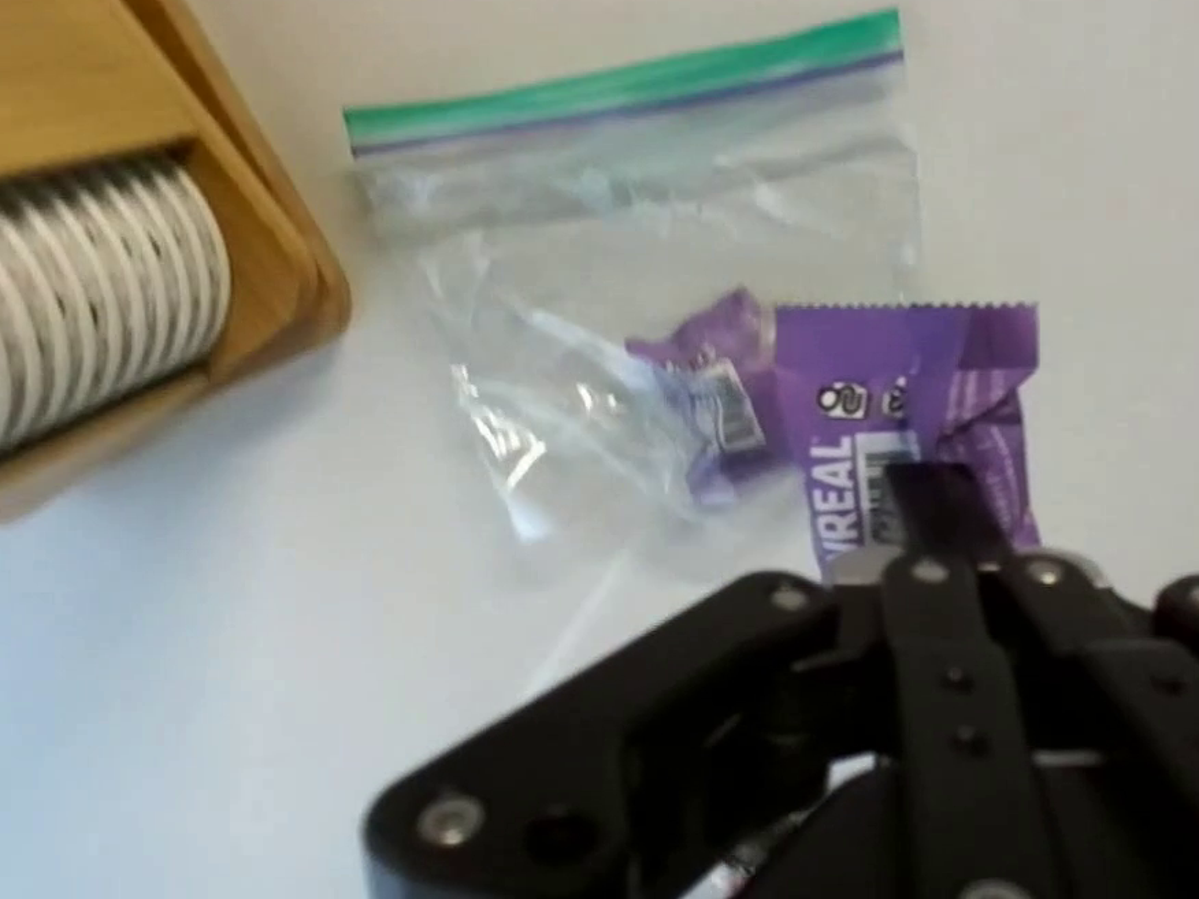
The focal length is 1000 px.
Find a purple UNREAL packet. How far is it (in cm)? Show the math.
Pixel: (901, 376)
Endpoints: (785, 437), (1024, 435)
Span in pixels = √((1024 − 785)² + (437 − 435)²) = 239 px
Physical span ≈ 4.0 cm
Depth = focal length × physical span ÷ span in pixels = 1000 × 4.0 ÷ 239 = 16.7 cm
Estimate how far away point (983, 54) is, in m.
0.282
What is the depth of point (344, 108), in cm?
33.9
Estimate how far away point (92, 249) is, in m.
0.275
